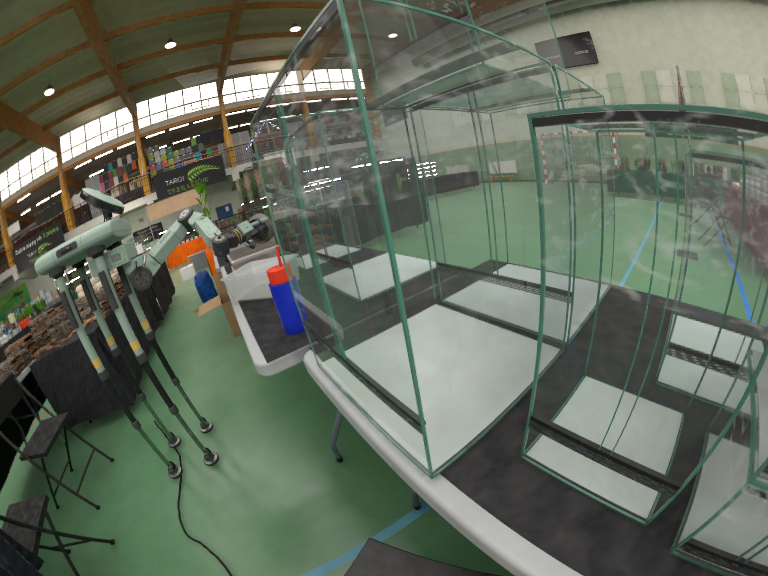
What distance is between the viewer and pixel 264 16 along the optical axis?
7906mm

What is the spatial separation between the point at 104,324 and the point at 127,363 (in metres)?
0.711

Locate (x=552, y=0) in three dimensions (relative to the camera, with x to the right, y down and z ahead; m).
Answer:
(6.519, -11.123, 6.078)

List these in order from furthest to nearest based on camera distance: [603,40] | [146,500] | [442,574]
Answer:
[603,40]
[146,500]
[442,574]

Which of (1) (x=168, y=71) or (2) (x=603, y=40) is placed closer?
(2) (x=603, y=40)

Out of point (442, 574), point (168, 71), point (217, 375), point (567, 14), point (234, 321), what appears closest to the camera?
point (442, 574)

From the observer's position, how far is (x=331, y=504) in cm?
97.0

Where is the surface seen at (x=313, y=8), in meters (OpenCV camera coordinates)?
(-2.923, -11.590, 8.057)

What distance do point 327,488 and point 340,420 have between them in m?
0.329

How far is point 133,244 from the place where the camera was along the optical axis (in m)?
1.026

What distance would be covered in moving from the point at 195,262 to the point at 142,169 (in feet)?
35.882

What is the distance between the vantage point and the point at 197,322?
10.522ft

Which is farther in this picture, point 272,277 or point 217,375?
point 217,375

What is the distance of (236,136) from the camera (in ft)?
47.715

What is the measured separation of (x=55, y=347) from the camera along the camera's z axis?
3.821ft

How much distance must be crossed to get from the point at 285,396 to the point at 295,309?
1.135 metres

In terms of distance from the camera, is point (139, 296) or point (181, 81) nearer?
point (139, 296)

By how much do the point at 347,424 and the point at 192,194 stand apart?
10.884m

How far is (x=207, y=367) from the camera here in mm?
2156

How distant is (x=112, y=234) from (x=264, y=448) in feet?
4.095

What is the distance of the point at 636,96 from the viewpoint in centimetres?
618.7

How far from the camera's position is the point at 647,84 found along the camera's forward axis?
5557 millimetres

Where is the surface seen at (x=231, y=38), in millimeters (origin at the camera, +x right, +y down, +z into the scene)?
(-6115, -10004, 7665)
